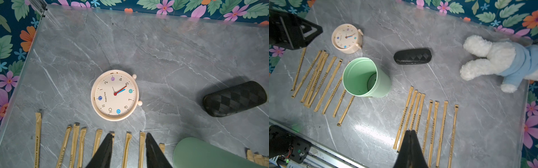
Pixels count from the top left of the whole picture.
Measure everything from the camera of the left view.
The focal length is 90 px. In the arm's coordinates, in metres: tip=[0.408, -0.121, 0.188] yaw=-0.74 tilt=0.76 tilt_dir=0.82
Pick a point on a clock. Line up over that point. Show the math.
Clock: pixel (114, 94)
Going straight down, the gripper lands at: (129, 122)
Gap right in the picture ≈ -0.037 m
Gap up in the picture ≈ 0.065 m
Picture right, in the arm's axes = (cos(yaw), sin(yaw)) = (cos(-0.74), sin(-0.74)) = (0.738, -0.674)
Picture up, in the arm's axes = (-sin(yaw), cos(yaw)) = (0.674, 0.738)
Move = gap right × picture right + gap up × picture up = -0.037 × (0.738, -0.674) + 0.065 × (0.674, 0.738) = (0.017, 0.073) m
Target = tip + move = (0.408, -0.121) + (0.017, 0.073) = (0.425, -0.048) m
Length of the move = √(0.017² + 0.073²) = 0.075 m
Lined up to begin with (within 0.02 m)? 0.075 ≥ 0.02, so no
